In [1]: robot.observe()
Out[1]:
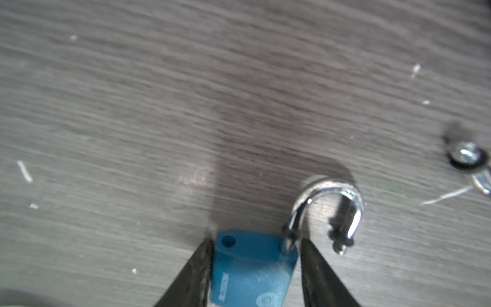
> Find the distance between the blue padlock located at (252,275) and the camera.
Roughly 3.3 in.
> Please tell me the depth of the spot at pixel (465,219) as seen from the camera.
Roughly 3.3 in.
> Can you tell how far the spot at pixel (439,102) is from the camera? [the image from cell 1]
Roughly 2.5 in.
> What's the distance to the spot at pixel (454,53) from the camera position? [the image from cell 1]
Roughly 2.3 in.
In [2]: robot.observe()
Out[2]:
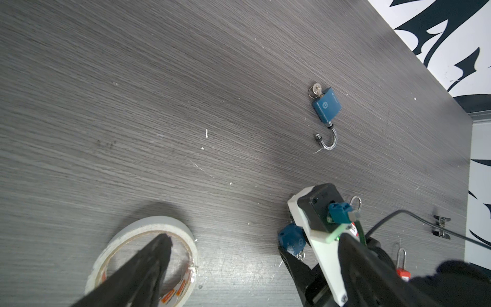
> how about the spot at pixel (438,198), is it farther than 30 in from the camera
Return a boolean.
False
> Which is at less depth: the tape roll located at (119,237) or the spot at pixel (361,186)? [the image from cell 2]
The tape roll located at (119,237).
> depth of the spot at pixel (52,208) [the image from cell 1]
Roughly 3.7 in.
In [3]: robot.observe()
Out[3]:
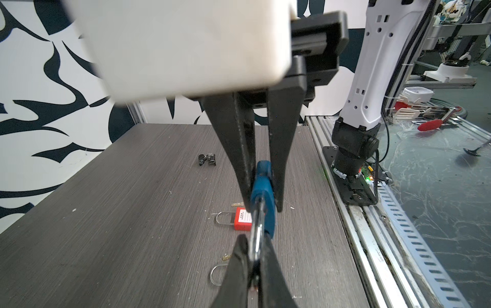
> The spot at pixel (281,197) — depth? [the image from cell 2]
Roughly 10.1 in.
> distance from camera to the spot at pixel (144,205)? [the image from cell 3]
Roughly 15.8 in.
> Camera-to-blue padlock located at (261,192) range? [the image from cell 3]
Roughly 4.0 in.
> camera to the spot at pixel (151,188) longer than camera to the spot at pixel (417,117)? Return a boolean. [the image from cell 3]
False
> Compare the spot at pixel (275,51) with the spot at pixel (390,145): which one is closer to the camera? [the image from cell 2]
The spot at pixel (275,51).
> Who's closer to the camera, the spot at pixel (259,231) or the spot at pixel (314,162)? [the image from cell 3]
The spot at pixel (259,231).
